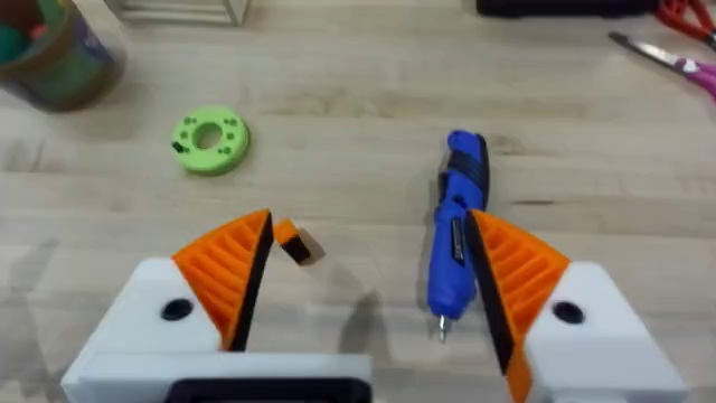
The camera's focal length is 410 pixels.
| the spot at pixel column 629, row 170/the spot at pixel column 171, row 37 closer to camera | the spot at pixel column 629, row 170 |
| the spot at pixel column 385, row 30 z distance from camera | 562 millimeters |
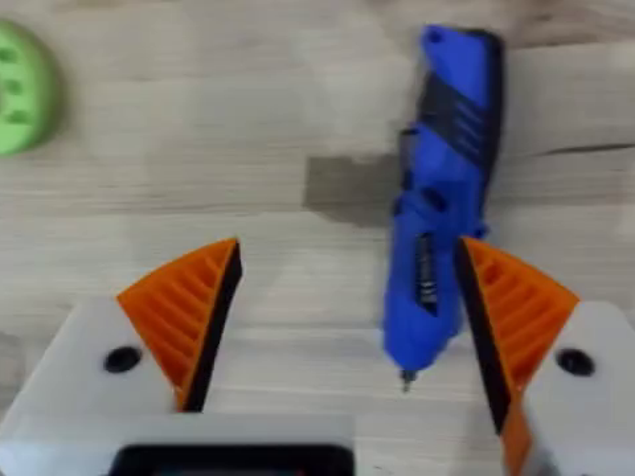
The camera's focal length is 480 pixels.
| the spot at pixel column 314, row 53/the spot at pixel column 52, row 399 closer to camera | the spot at pixel column 52, row 399 |
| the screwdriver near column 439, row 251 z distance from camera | 270 millimeters |
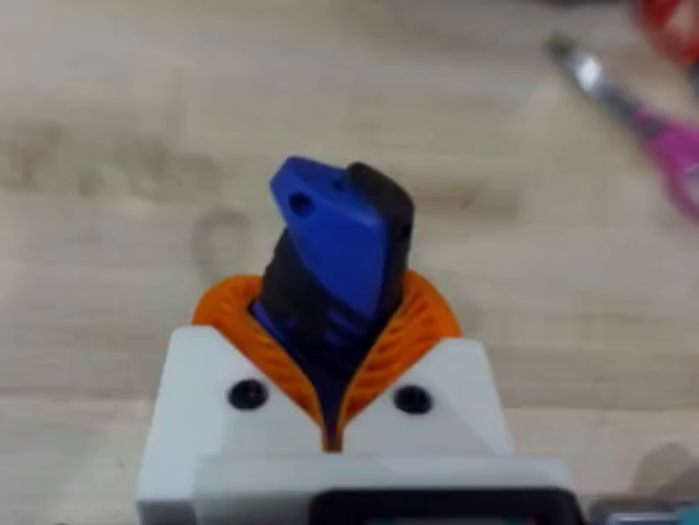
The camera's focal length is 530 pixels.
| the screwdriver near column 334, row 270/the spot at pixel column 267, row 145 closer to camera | the screwdriver near column 334, row 270 |
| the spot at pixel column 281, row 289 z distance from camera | 163 millimeters |
